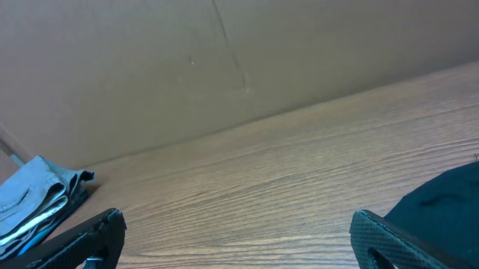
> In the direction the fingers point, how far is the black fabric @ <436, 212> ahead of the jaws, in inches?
The black fabric @ <436, 212> is 4.8 in ahead.
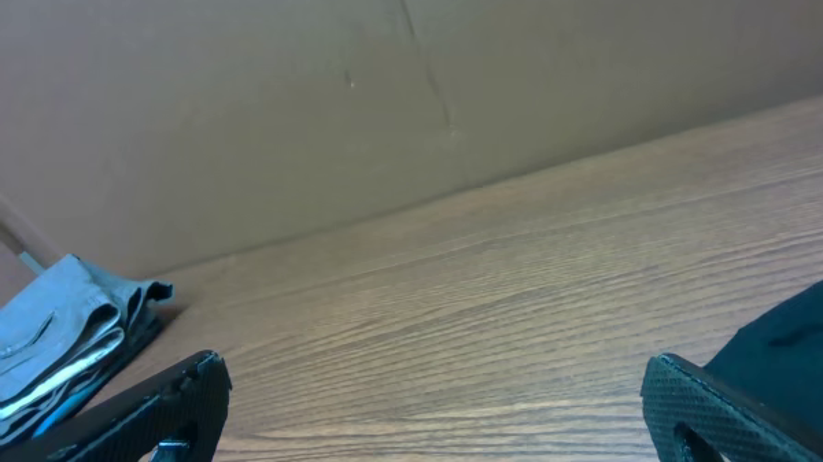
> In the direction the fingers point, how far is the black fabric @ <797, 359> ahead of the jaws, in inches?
The black fabric @ <797, 359> is 4.8 in ahead.
